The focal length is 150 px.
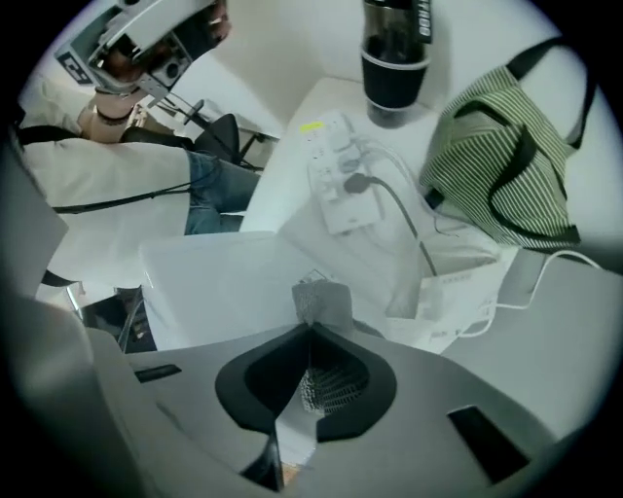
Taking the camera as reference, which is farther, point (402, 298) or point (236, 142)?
point (236, 142)

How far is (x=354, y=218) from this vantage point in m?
0.233

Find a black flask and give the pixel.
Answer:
(395, 58)

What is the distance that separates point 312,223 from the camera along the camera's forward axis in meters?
0.288

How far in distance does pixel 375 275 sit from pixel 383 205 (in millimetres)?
128

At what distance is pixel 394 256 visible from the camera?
24.2 centimetres

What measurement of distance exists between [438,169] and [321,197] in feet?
0.593

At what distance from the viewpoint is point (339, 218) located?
243 millimetres

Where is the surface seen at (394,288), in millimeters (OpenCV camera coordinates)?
(156, 75, 247)

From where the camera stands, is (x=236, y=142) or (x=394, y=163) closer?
(x=394, y=163)

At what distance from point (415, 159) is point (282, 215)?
0.921ft

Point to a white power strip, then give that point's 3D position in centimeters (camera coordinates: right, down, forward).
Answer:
[336, 185], at (4.3, -10.6, 23.4)

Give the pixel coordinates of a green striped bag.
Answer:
(505,166)

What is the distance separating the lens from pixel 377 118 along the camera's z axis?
0.213 metres

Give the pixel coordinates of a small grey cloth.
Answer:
(321,299)

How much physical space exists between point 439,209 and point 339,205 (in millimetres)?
178

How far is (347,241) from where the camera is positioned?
0.269 meters

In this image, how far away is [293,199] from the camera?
0.297 m

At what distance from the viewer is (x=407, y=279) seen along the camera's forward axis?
23.7cm

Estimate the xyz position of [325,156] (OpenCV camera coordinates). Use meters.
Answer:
(0.027, -0.161, 0.233)
